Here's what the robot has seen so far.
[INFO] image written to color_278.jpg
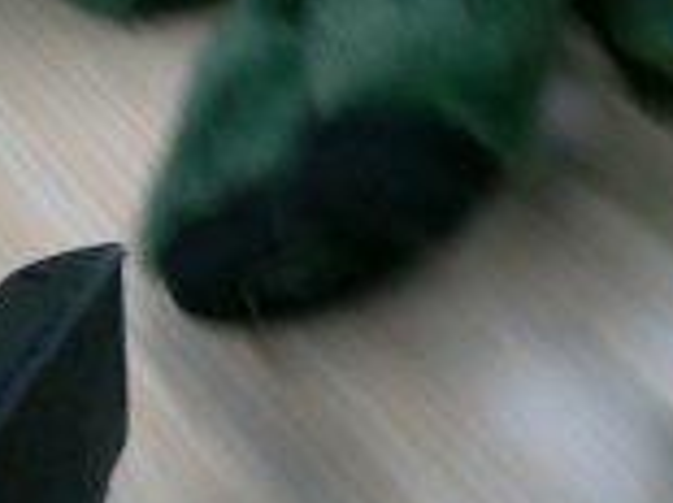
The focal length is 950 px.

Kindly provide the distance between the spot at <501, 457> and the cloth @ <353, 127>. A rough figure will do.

4 cm

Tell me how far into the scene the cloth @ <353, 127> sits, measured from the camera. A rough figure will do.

11 cm

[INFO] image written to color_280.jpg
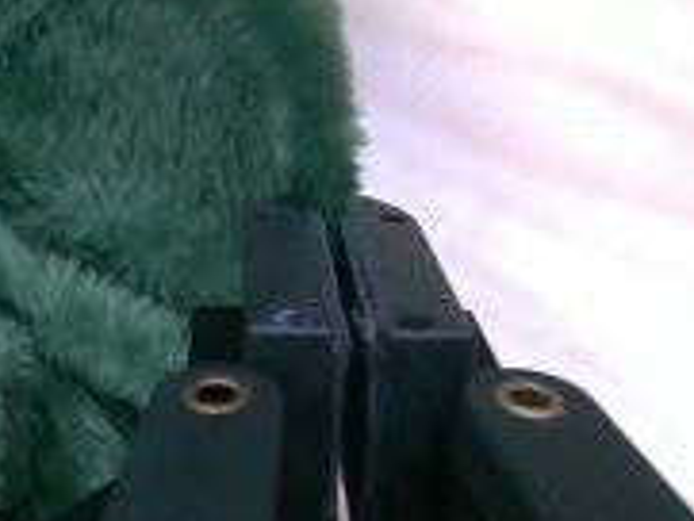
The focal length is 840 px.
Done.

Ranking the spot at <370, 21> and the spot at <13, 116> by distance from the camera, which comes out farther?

The spot at <370, 21>

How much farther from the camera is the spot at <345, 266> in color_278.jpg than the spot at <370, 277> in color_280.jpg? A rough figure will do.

4 cm

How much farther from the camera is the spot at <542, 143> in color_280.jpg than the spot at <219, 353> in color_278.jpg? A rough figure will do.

4 cm

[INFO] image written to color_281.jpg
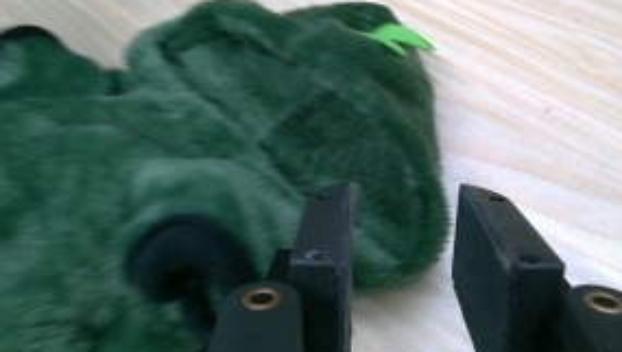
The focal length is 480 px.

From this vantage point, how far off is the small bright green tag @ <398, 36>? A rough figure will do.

18 cm

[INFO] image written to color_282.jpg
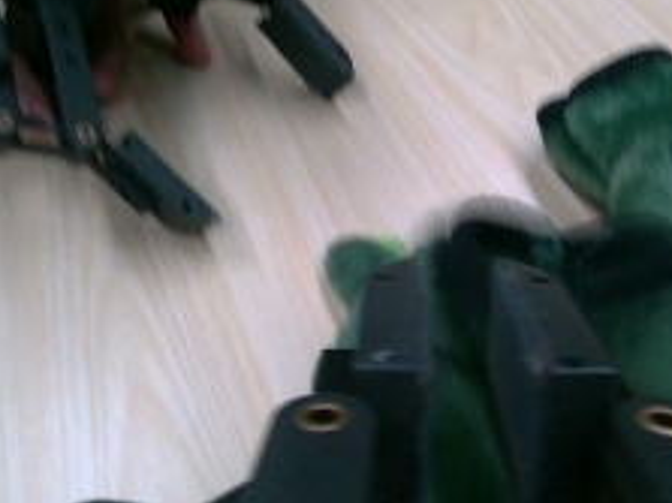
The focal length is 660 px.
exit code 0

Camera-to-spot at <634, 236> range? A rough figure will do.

16 cm

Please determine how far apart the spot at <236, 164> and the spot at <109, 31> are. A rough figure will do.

7 cm

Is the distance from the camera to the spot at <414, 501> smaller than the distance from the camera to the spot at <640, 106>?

Yes

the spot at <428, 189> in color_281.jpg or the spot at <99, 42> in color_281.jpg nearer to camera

The spot at <428, 189> in color_281.jpg

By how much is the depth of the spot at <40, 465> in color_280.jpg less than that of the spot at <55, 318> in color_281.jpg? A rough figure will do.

3 cm

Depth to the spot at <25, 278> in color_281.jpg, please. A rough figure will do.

14 cm

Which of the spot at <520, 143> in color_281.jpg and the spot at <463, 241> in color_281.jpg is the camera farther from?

The spot at <520, 143> in color_281.jpg

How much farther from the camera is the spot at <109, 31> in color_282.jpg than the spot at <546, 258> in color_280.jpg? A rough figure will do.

11 cm

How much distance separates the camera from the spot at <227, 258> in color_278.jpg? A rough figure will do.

12 cm

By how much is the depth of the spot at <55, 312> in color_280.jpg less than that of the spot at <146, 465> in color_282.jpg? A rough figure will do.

8 cm

